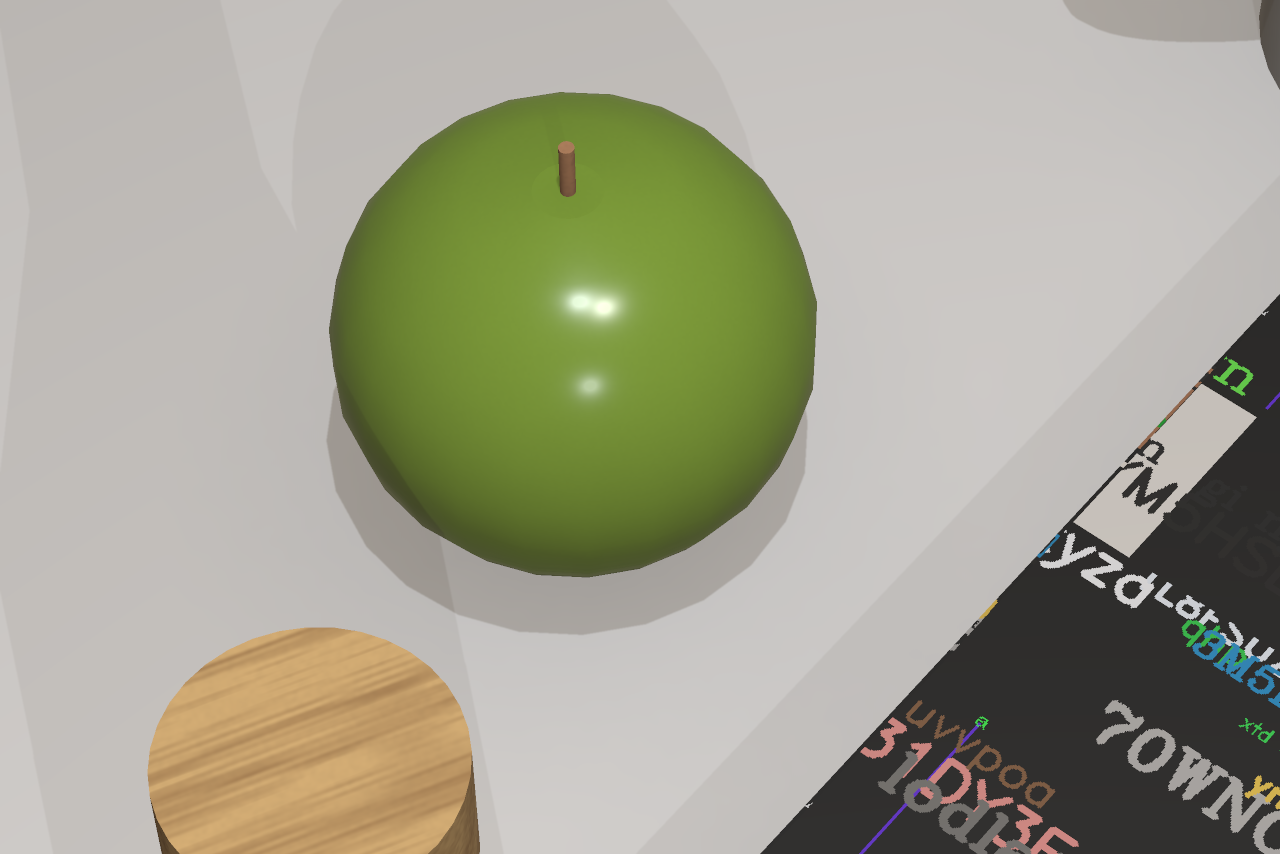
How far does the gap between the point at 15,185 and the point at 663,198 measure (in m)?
0.149

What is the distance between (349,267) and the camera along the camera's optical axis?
639mm

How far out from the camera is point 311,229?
71.1cm

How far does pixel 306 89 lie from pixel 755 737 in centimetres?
15.9

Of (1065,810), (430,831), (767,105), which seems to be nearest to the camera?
(430,831)

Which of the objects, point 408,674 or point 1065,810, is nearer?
point 408,674

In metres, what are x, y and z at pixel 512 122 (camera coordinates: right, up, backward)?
(-0.020, 0.048, -0.636)

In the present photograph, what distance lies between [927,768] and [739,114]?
6.17 inches

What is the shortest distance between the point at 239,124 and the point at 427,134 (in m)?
0.034

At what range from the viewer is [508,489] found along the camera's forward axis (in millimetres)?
623

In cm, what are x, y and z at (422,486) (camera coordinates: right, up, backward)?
(-3.4, -0.9, -63.2)

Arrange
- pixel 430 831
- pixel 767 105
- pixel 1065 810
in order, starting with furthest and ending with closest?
pixel 767 105 > pixel 1065 810 > pixel 430 831

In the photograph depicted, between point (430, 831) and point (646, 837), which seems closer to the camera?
point (430, 831)

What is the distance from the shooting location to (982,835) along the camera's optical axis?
60.8cm

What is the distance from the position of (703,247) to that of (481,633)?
3.17 inches

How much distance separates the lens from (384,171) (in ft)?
2.359

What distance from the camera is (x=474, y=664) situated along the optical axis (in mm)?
657

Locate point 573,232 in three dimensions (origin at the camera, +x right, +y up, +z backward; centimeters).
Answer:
(-1.0, 3.0, -61.8)

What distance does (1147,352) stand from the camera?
0.693m

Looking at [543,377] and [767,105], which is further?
[767,105]

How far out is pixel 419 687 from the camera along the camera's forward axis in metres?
0.380

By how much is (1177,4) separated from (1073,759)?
0.181m

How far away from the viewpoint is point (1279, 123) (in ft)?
2.372
